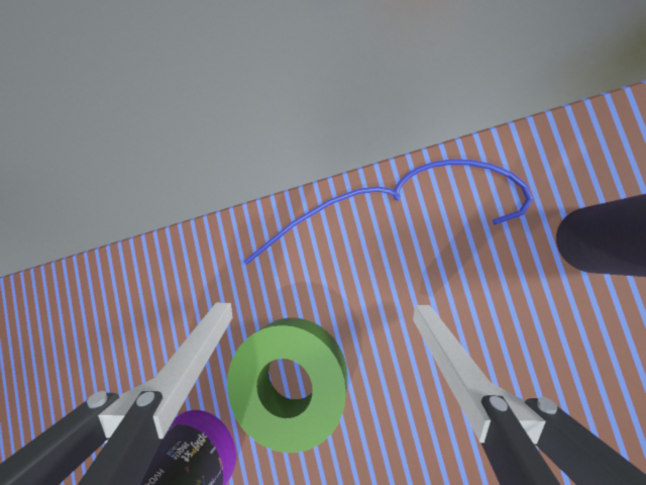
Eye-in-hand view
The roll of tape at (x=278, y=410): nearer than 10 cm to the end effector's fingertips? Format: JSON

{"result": true}

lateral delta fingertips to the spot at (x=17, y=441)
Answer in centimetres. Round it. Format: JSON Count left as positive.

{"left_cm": 23}

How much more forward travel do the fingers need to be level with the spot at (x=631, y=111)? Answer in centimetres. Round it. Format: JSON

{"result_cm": 4}

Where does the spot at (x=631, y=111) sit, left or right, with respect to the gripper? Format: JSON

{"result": "right"}

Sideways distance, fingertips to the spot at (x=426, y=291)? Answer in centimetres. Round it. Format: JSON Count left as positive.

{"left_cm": -6}

